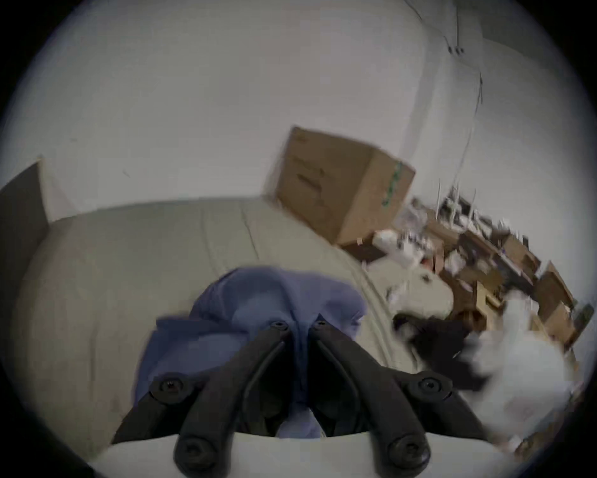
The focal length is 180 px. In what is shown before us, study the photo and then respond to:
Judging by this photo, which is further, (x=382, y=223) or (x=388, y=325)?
(x=382, y=223)

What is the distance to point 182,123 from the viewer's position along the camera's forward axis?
632 millimetres

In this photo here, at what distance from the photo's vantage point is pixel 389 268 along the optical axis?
0.79 metres

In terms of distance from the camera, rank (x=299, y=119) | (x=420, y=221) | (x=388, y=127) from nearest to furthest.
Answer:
(x=299, y=119), (x=420, y=221), (x=388, y=127)

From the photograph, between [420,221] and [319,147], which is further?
[420,221]

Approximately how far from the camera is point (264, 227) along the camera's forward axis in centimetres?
81.1

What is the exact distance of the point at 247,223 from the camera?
2.617ft

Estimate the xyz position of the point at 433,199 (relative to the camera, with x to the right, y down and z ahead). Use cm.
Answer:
(201.0, -60.2, 217.1)

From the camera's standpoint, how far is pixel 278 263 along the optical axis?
0.62 metres

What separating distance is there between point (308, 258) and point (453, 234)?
146.5 cm

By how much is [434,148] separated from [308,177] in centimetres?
225.8

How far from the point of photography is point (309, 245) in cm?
78.4

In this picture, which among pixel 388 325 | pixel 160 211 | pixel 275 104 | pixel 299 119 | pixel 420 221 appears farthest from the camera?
pixel 420 221

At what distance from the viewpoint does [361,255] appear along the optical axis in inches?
32.66

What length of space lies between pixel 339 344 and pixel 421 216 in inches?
54.82

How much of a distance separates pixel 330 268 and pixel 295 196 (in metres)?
0.53

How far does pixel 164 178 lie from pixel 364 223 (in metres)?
1.06

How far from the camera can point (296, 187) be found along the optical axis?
102.9 centimetres

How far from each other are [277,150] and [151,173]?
73.3cm

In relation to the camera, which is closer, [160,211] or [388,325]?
[388,325]

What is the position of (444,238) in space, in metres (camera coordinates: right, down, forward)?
(1.304, -0.005, 1.270)

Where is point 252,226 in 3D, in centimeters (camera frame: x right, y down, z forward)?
(-20.6, -5.5, 78.7)

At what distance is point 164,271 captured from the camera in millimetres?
440
